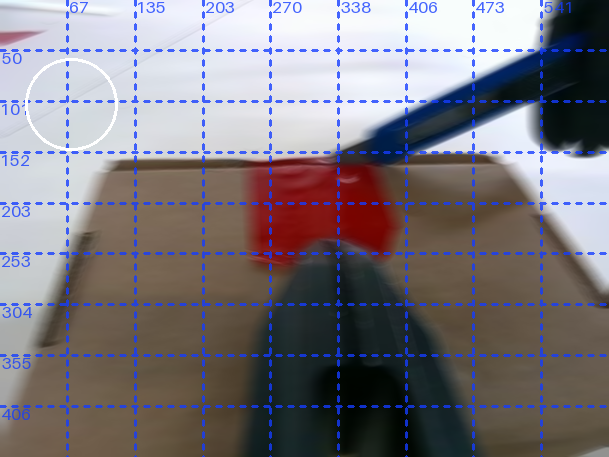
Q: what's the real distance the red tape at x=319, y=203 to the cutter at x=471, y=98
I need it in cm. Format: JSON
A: {"value_cm": 6.9}
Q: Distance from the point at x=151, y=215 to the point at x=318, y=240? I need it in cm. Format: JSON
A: {"value_cm": 6.0}
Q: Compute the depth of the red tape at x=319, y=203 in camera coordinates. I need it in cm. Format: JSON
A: {"value_cm": 12.5}
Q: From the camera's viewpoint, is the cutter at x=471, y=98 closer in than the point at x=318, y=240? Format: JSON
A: {"value": false}
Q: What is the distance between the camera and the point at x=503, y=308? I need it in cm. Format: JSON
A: {"value_cm": 10.2}
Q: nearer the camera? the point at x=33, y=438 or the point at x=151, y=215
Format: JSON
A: {"value": "point at x=33, y=438"}
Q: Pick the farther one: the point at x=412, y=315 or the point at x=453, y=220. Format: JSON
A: {"value": "point at x=453, y=220"}
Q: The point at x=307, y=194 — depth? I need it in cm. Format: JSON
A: {"value_cm": 12.6}
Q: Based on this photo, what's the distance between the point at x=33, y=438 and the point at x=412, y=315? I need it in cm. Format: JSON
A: {"value_cm": 7.8}
